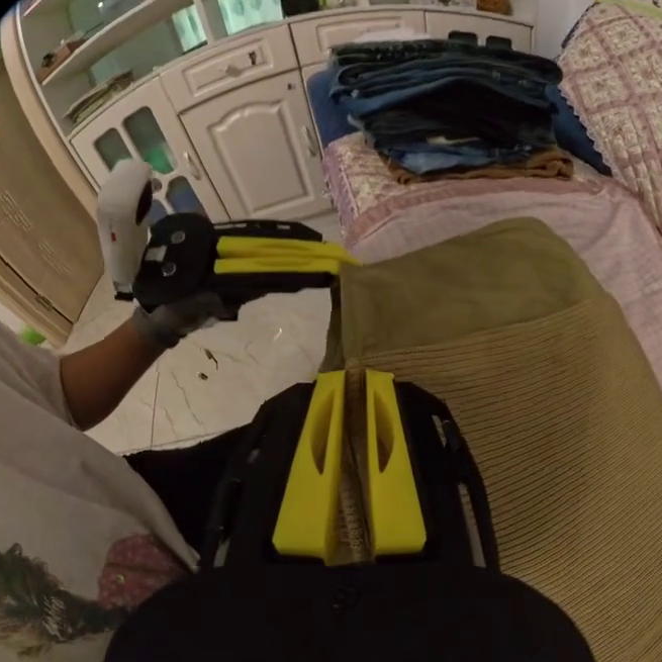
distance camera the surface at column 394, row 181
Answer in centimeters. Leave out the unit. 49.0
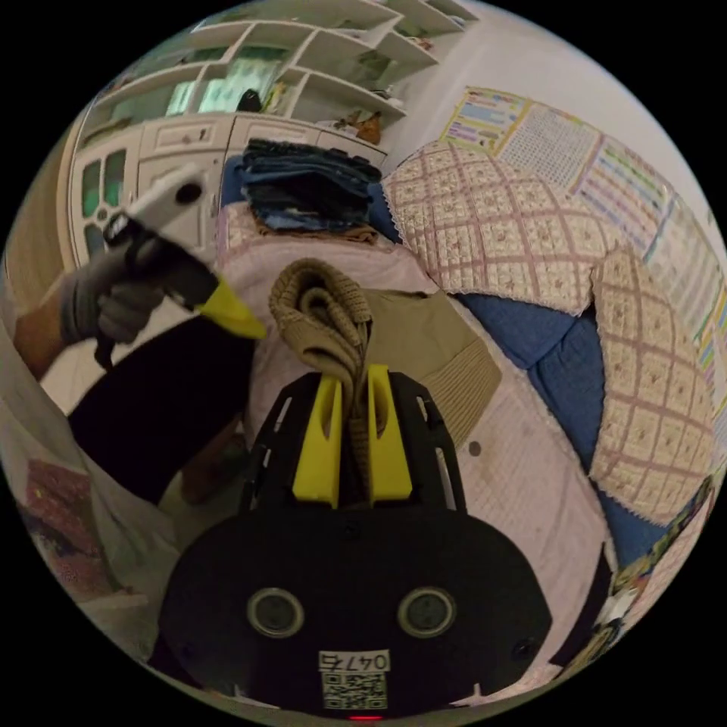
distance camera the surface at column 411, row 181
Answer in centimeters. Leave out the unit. 63.5
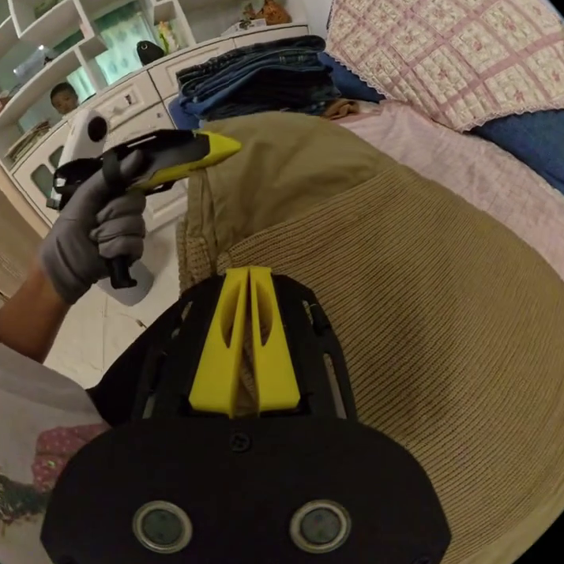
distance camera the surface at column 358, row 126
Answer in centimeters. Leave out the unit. 42.1
